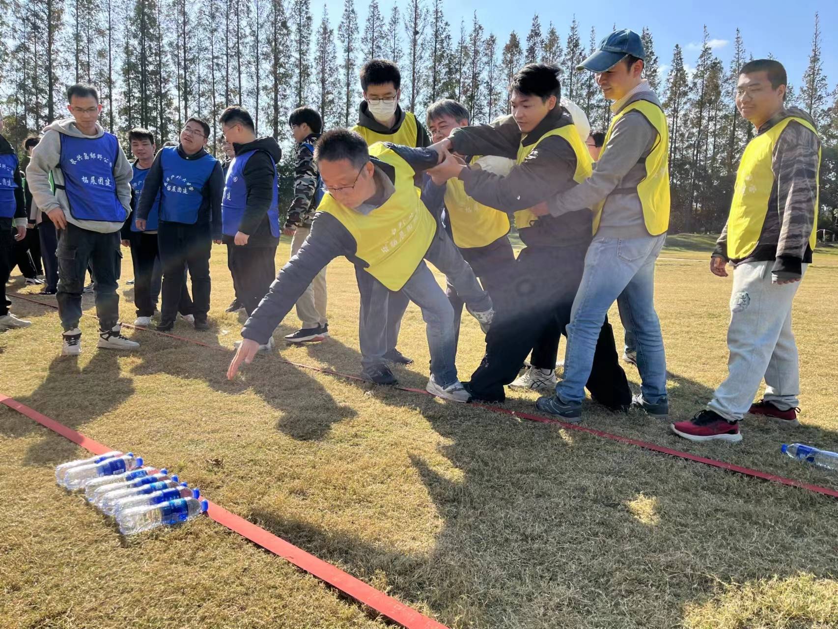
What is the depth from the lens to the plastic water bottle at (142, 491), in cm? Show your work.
Opposite edges: (102, 510), (175, 477)
Physical span parallel to the image plane ≈ 32.8 cm
Span in pixels = √((175 − 102)² + (510 − 477)²) = 80 px
Focal length ≈ 560 px
Distance = focal length × physical span ÷ span in pixels = 560 × 32.8 ÷ 80 = 229.6 cm
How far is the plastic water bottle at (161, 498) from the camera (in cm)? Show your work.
Opposite edges: (113, 512), (198, 489)
Physical span parallel to the image plane ≈ 34.8 cm
Span in pixels = √((198 − 113)² + (512 − 489)²) = 88 px
Distance = focal length × physical span ÷ span in pixels = 560 × 34.8 ÷ 88 = 221.5 cm
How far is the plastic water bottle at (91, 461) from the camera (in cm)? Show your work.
Opposite edges: (57, 482), (119, 451)
Physical span parallel to the image plane ≈ 32.3 cm
Span in pixels = √((119 − 57)² + (482 − 451)²) = 69 px
Distance = focal length × physical span ÷ span in pixels = 560 × 32.3 ÷ 69 = 262.1 cm
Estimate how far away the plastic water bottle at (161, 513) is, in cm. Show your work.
Opposite edges: (117, 521), (205, 500)
Physical span parallel to the image plane ≈ 35.2 cm
Span in pixels = √((205 − 117)² + (521 − 500)²) = 90 px
Distance = focal length × physical span ÷ span in pixels = 560 × 35.2 ÷ 90 = 219.0 cm
